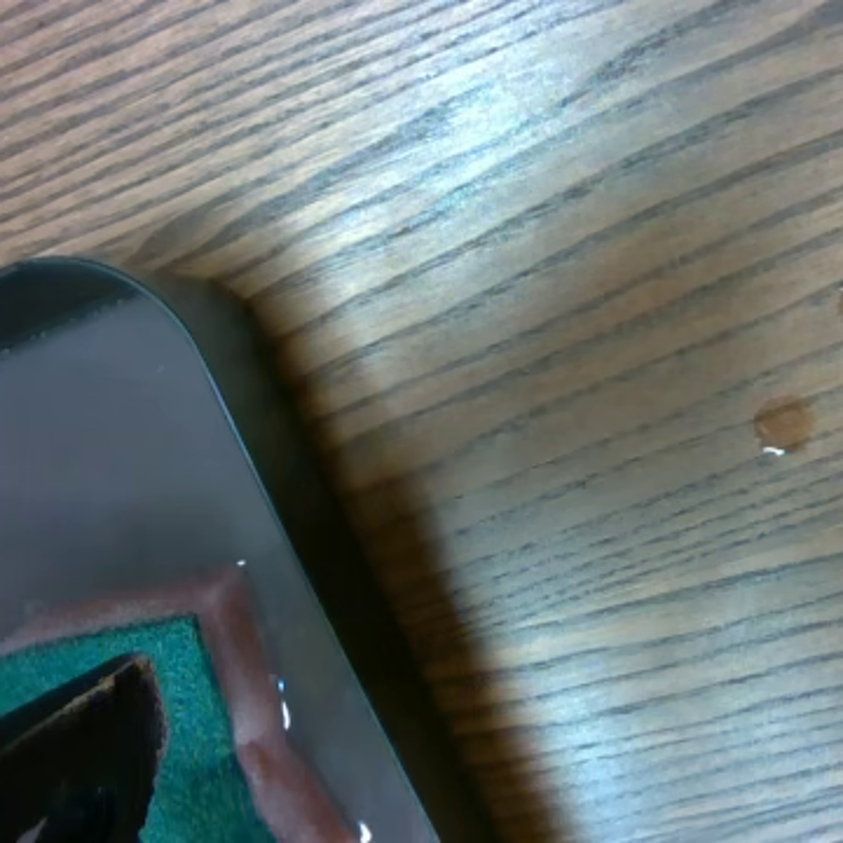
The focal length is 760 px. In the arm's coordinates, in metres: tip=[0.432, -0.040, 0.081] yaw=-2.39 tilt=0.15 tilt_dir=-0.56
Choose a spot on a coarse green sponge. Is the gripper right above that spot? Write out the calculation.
Coarse green sponge: at (204, 799)
Spot straight below the gripper: (538, 468)
Offset right in the image ≈ -0.075 m
Offset up in the image ≈ -0.073 m
Image right, in the arm's axes = (cos(yaw), sin(yaw)) = (cos(-2.39), sin(-2.39)) = (-0.731, -0.683)
Image up, in the arm's axes = (-sin(yaw), cos(yaw)) = (0.683, -0.731)
Move = offset right × image right + offset up × image up = -0.075 × (-0.731, -0.683) + (-0.073) × (0.683, -0.731) = (0.005, 0.105) m
Target = tip + move = (0.432, -0.040) + (0.005, 0.105) = (0.437, 0.065) m
Length of the move = √(0.005² + 0.105²) = 0.105 m
Lined up (within 0.02 m)? 0.105 ≥ 0.02, so no
